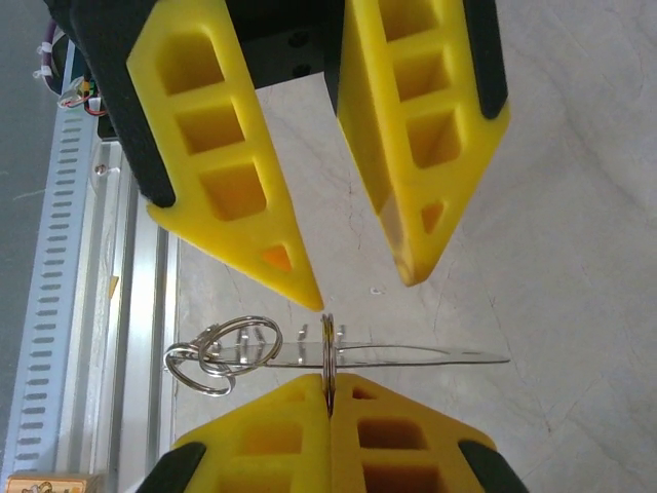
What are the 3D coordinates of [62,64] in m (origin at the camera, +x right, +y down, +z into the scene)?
(-0.268, -0.188, 0.410)

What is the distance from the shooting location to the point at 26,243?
355 millimetres

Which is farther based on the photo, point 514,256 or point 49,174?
point 49,174

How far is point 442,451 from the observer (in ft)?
0.20

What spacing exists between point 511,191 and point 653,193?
0.382 feet

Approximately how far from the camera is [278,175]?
0.08 meters

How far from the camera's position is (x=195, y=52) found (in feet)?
0.24

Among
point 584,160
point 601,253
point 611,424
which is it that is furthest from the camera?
point 584,160

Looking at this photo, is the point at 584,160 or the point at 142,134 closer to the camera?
the point at 142,134

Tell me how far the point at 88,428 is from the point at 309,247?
0.728 feet

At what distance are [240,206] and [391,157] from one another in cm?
3.3

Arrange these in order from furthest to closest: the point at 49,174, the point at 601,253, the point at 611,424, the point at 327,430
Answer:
the point at 49,174 → the point at 601,253 → the point at 611,424 → the point at 327,430

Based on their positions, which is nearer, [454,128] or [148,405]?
[454,128]

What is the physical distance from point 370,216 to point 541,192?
148 mm

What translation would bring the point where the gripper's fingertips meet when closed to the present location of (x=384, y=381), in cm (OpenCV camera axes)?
(4.5, 6.6, 21.3)

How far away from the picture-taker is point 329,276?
13.04 inches

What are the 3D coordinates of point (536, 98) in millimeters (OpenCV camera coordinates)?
(195, -137, 367)

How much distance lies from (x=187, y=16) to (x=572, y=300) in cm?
33.9

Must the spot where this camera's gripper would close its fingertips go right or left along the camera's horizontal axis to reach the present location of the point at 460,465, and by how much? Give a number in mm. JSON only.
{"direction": "right", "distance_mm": 18}

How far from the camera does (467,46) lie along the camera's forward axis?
7.6 centimetres

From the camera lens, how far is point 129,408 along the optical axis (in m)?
0.31

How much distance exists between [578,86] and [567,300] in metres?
0.20

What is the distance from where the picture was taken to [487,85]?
7.7 cm

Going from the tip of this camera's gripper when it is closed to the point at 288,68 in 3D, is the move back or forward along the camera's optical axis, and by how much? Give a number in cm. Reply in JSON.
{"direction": "forward", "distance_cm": 2.9}

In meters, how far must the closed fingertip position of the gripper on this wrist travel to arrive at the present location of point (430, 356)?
0.24

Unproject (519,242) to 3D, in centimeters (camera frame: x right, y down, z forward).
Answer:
(16.1, -0.4, 33.0)

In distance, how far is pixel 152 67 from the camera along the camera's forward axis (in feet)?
0.23
